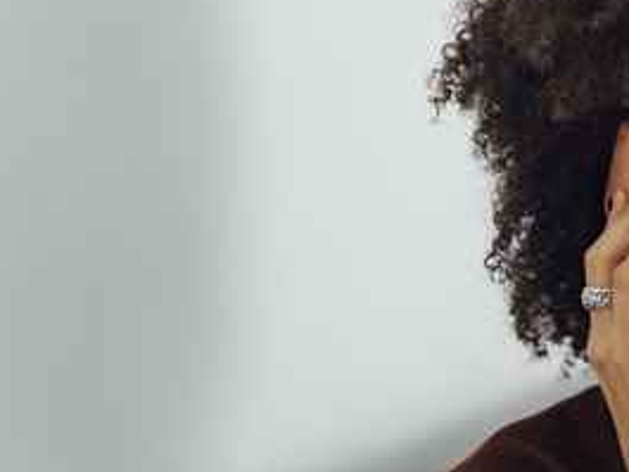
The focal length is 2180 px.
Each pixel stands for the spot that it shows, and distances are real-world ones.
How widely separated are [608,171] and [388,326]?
39 centimetres

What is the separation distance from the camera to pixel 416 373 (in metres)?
1.68

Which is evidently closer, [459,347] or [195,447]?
[195,447]

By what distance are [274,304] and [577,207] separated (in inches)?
11.2

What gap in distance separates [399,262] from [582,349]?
0.31m

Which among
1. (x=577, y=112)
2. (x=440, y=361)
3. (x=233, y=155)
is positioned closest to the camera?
(x=577, y=112)

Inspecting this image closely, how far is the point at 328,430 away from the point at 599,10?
50 centimetres

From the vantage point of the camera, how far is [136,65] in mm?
1362

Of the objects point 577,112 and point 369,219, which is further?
point 369,219

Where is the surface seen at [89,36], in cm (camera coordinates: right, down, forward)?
(-14, -12, 133)

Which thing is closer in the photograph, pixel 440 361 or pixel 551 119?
pixel 551 119

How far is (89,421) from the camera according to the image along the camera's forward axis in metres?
1.38

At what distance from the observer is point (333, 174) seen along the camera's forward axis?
5.06 ft

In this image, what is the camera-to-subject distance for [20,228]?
1303 mm

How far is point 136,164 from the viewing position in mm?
1375

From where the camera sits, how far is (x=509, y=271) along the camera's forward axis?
4.39ft

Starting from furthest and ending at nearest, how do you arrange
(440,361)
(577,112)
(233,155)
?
(440,361) > (233,155) > (577,112)

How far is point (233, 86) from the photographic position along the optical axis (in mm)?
1437

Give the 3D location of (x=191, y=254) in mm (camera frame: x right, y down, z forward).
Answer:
(-81, 12, 1427)

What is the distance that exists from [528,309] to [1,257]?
1.06ft

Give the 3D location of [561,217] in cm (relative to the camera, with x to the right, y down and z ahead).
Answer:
(15, -1, 131)

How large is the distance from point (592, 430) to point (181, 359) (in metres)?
0.29

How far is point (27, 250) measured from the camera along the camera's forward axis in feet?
4.30
